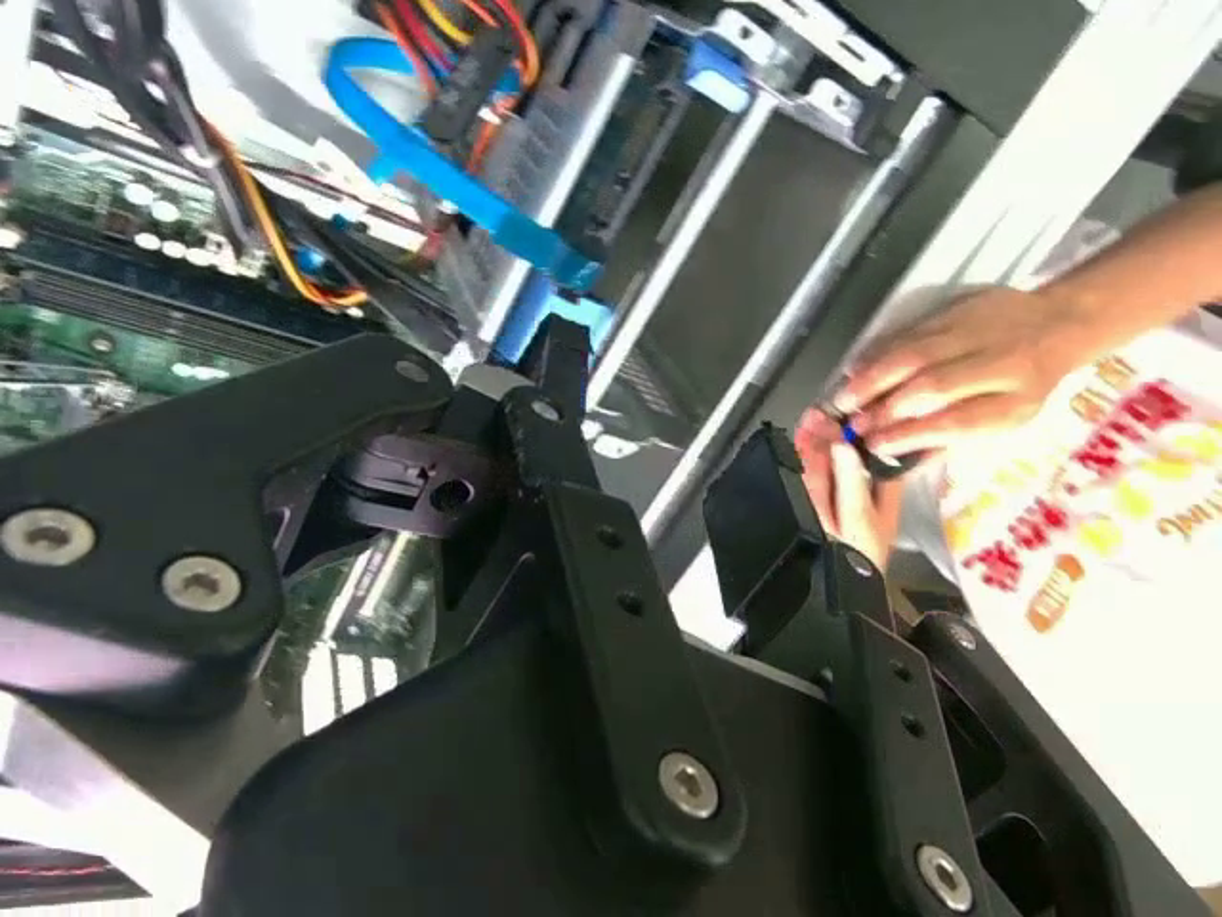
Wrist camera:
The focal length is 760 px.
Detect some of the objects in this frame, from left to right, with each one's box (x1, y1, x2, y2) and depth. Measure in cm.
- green circuit board: [0, 304, 254, 453]; 30.8 cm
- green circuit board: [10, 128, 216, 241]; 28.0 cm
- orange and yellow wire: [208, 124, 369, 311]; 25.2 cm
- blue flat cable: [323, 38, 600, 292]; 16.8 cm

